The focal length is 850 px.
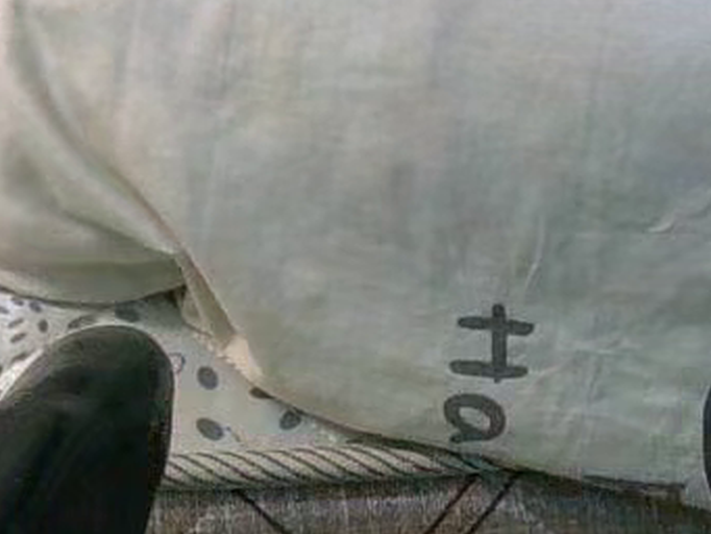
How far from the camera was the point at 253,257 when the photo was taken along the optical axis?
212 millimetres

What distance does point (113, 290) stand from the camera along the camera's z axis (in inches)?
10.00

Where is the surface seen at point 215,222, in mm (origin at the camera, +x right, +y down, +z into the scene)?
(-34, -11, 212)

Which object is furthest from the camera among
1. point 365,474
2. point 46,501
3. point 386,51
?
point 365,474

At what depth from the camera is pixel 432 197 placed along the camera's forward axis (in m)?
0.191

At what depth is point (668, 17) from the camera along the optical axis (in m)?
0.169

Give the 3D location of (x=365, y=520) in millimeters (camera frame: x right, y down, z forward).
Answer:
(3, 67, 223)

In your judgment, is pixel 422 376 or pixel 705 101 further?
pixel 422 376

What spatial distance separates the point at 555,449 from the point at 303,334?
6.8cm

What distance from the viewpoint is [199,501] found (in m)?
0.221

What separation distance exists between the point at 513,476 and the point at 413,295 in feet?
0.211

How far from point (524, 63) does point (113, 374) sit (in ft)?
0.397

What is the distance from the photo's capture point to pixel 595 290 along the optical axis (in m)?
0.186

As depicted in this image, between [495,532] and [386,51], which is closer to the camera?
[386,51]

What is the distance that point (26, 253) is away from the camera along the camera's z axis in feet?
0.814

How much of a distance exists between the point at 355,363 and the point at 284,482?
0.121 ft

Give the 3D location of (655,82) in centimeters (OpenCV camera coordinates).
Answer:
(5.9, -3.6, 16.9)

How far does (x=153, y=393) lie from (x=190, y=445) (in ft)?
0.458

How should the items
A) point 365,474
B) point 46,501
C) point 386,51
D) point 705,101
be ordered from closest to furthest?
point 46,501 < point 705,101 < point 386,51 < point 365,474

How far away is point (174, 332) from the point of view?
0.834 feet

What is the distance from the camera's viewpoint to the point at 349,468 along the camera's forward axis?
21.8 cm

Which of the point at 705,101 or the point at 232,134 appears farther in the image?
the point at 232,134

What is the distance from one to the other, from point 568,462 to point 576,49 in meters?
0.096
